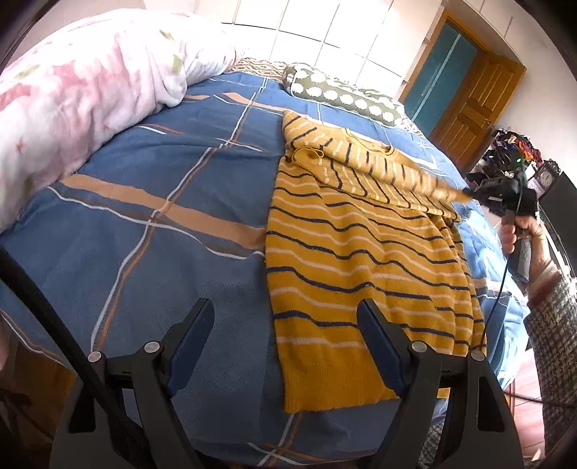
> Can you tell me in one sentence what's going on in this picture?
A mustard striped knit garment is spread over the edge of a bed with blue bedding, while a hand on the right holds a gripper device near it and black gripper jaws show in the foreground.
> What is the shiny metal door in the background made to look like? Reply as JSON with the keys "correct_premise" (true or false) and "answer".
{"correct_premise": false, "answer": "The door in the background isn't shiny metal; it is brown and looks like paneled wood."}
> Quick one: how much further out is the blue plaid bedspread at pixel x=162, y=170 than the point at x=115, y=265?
Roughly 9.1 centimetres farther from the camera.
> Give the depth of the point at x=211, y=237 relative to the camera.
The point at x=211, y=237 sits about 20.9 centimetres away.
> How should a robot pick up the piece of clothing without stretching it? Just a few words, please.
Pinch both shoulders and lift gently.
